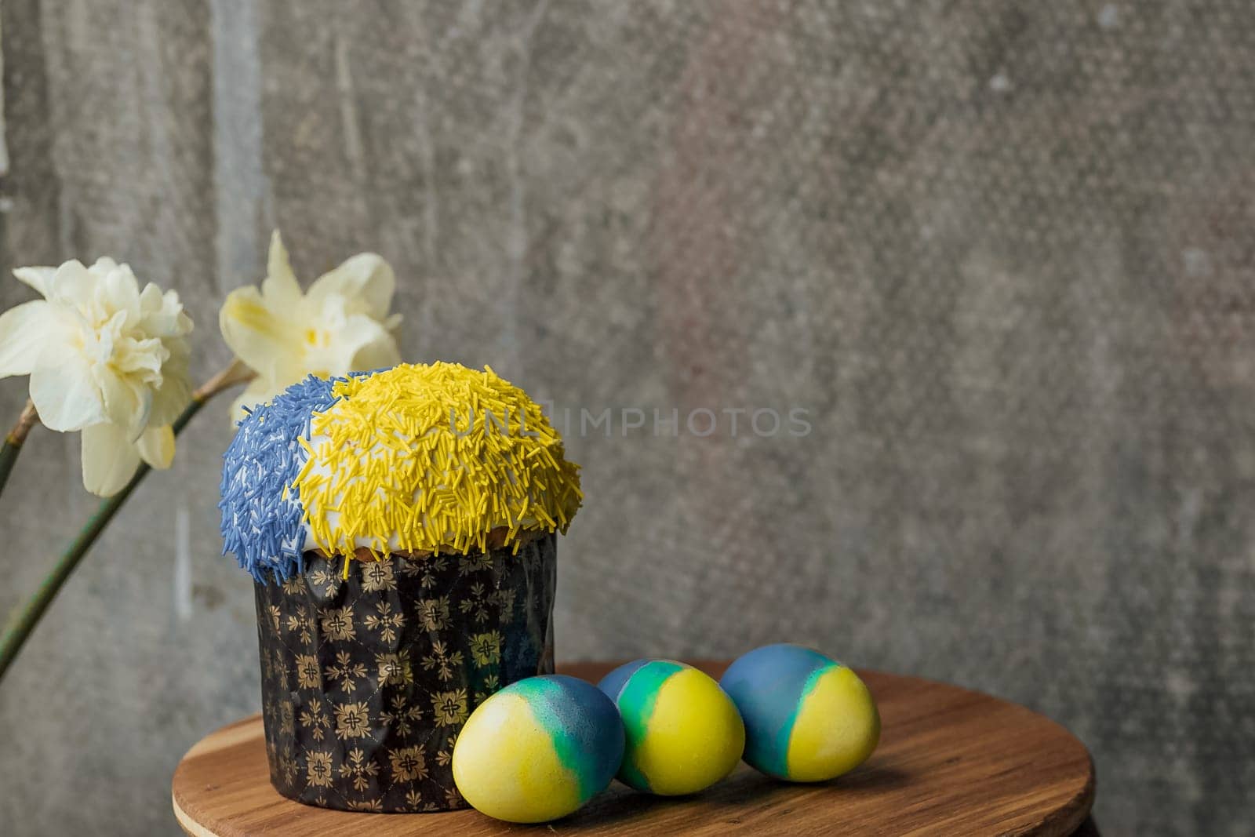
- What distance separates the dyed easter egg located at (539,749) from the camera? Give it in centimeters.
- 54.0 centimeters
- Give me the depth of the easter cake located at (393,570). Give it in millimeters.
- 564 millimeters
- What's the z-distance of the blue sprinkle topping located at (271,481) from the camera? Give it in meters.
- 0.566 meters
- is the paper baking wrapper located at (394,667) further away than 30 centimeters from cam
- Yes
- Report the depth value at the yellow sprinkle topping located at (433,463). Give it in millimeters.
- 561 millimeters
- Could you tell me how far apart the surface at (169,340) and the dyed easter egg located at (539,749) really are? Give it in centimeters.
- 18.8 centimeters
